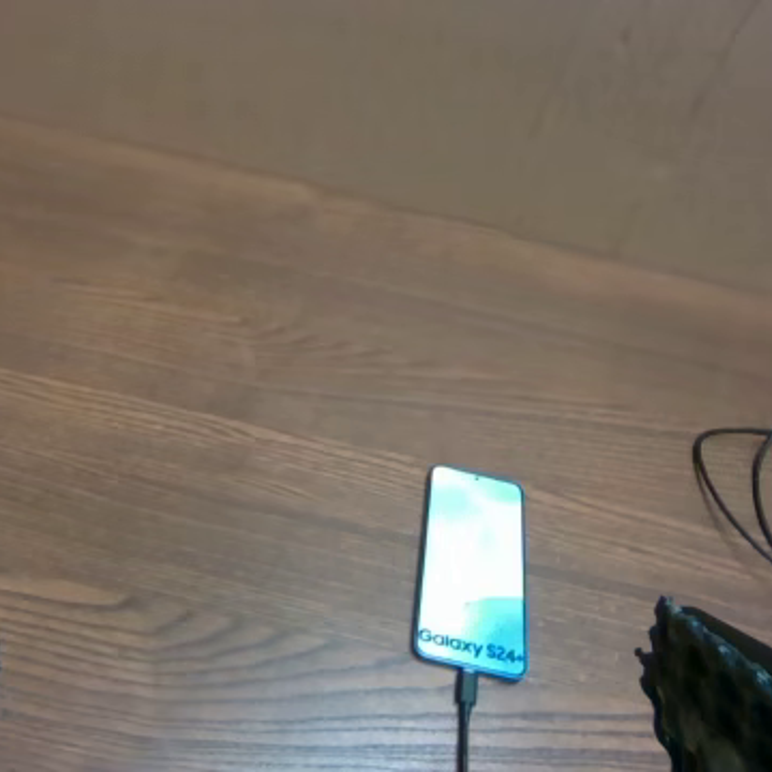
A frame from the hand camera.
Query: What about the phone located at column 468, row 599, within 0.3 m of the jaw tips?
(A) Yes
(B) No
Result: B
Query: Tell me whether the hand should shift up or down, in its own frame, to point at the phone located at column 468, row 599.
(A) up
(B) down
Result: B
